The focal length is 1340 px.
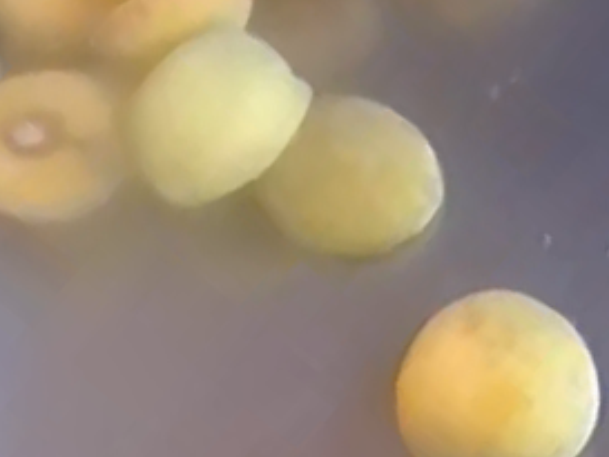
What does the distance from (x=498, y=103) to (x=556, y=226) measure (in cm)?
7.0

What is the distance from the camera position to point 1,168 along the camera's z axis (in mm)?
509

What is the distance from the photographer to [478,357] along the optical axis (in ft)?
1.38

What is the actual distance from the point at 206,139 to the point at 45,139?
0.06 metres

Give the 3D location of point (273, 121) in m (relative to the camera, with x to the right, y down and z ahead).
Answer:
(-0.011, -0.038, 0.483)

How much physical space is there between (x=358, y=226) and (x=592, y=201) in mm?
93

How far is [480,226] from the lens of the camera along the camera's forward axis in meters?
0.50

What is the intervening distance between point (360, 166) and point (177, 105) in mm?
69

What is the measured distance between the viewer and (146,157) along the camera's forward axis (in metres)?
0.49

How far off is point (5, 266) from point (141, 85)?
0.274 ft

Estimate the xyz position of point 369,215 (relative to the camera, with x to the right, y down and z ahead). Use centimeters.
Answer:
(2.4, -0.5, 48.9)

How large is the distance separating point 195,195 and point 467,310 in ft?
0.37

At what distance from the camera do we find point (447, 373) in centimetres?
42.4

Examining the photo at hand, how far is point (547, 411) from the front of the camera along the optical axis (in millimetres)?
417

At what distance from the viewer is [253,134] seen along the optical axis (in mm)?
483

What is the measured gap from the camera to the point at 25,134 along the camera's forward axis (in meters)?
0.51

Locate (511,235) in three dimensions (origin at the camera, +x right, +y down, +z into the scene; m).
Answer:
(0.077, 0.002, 0.497)

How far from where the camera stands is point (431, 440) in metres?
0.42
